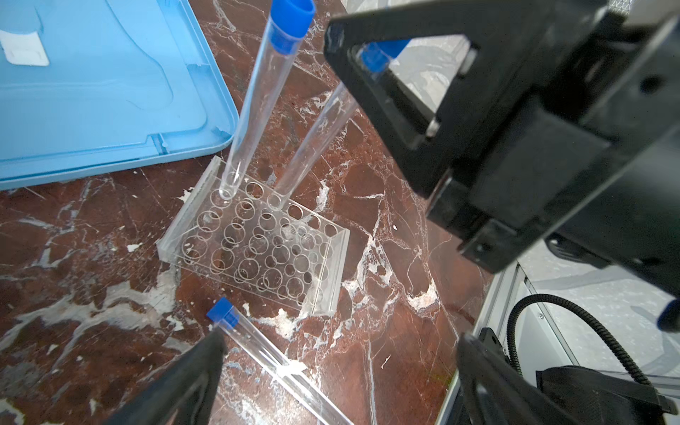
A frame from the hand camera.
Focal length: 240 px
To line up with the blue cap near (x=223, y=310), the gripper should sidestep left.
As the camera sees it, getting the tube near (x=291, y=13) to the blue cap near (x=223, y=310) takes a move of 67 millimetres to the left, 136 millimetres down and 86 millimetres forward.
